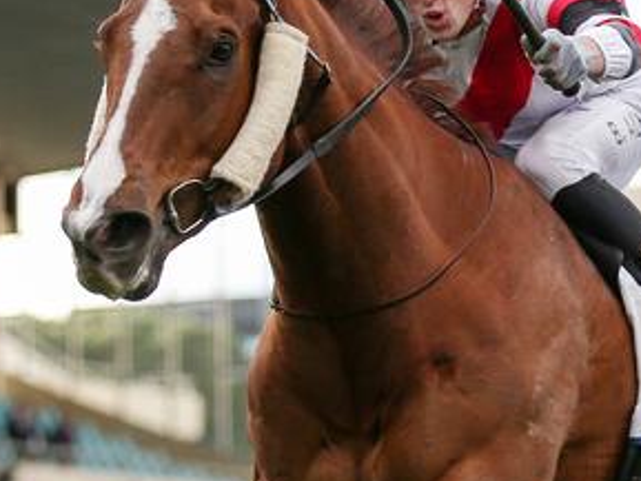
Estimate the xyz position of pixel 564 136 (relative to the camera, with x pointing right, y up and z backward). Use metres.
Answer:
(0.56, 0.24, -6.37)

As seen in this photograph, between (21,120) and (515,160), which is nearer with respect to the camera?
(515,160)

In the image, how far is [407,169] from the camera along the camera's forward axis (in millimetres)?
5896

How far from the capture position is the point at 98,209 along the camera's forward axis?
500 cm

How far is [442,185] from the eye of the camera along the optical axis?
236 inches

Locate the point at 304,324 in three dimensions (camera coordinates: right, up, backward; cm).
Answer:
(-3, -18, -581)

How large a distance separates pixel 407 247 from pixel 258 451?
0.54 m

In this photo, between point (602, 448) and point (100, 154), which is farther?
point (602, 448)

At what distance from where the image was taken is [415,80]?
242 inches

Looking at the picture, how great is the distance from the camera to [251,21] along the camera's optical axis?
17.7 ft

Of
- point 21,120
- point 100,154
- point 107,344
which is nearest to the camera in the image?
point 100,154

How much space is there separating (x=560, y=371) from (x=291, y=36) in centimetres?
101

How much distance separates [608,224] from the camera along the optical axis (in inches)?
247

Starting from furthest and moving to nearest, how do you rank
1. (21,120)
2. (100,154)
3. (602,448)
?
(21,120) > (602,448) > (100,154)

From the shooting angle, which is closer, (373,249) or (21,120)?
(373,249)

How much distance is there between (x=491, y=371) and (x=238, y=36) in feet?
3.09

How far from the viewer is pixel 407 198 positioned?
19.2ft

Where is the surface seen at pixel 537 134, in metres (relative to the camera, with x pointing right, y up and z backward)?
(0.50, 0.25, -6.44)

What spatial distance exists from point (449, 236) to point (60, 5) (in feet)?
80.1

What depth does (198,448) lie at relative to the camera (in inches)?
1622

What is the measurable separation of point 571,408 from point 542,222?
466 mm

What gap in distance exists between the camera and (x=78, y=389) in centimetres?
4544

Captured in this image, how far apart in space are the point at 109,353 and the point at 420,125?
207ft
